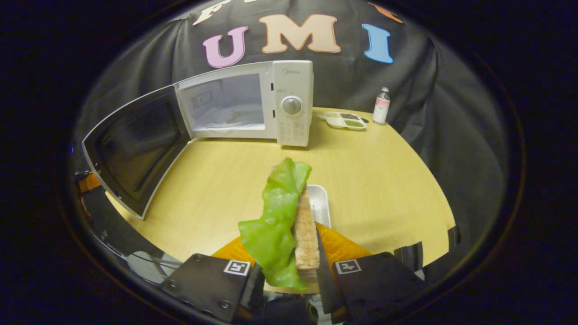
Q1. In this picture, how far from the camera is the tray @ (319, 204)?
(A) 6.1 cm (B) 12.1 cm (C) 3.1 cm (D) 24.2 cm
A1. D

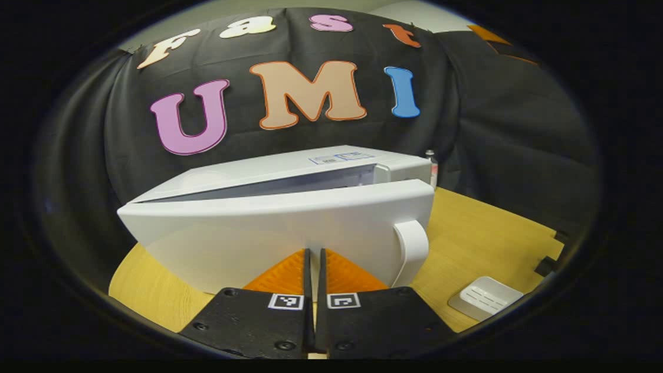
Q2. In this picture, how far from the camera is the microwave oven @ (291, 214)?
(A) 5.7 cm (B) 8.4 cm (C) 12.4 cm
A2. C

